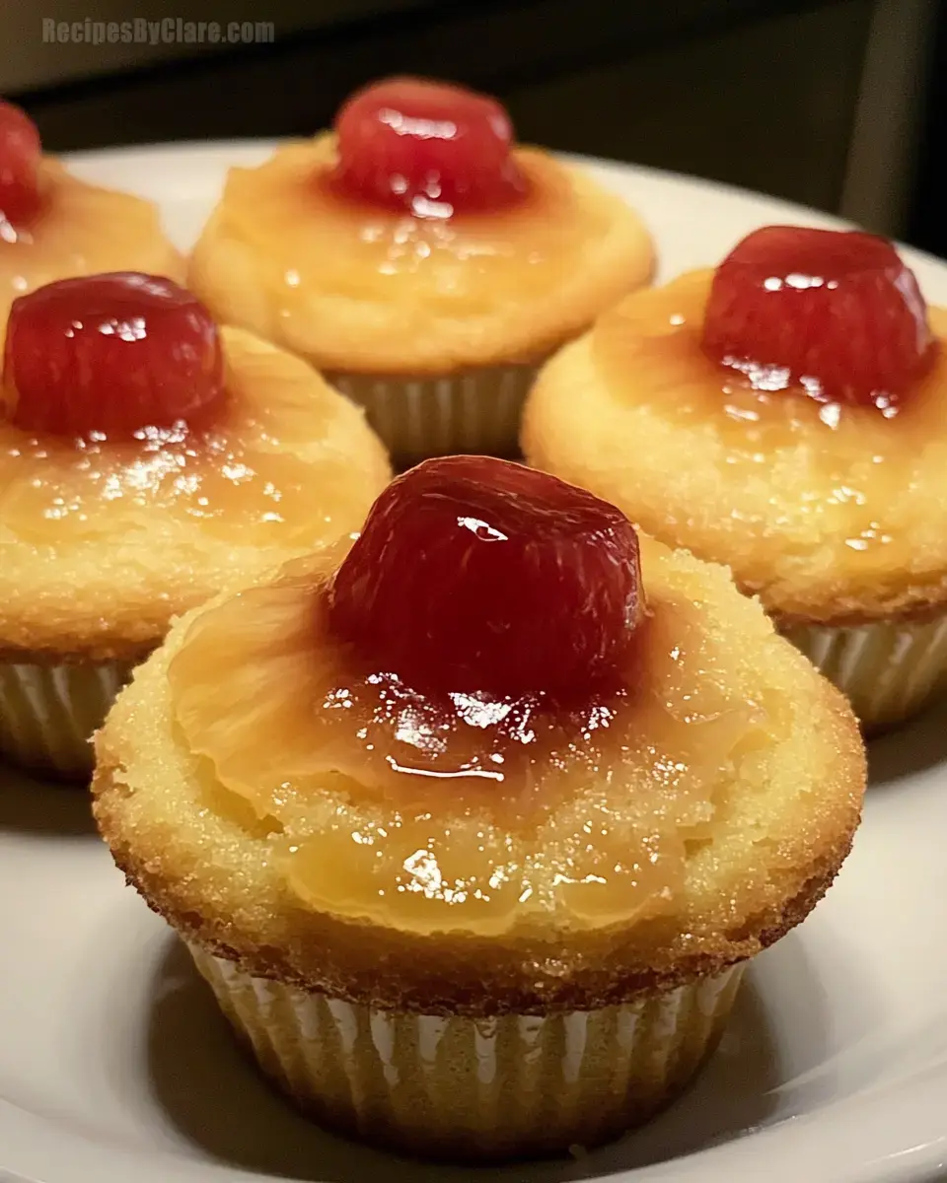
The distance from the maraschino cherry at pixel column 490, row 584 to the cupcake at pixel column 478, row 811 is 22 mm.
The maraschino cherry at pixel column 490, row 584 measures 29 mm across.
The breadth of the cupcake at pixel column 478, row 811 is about 71 mm.
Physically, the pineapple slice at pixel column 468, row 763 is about 51 mm in length.
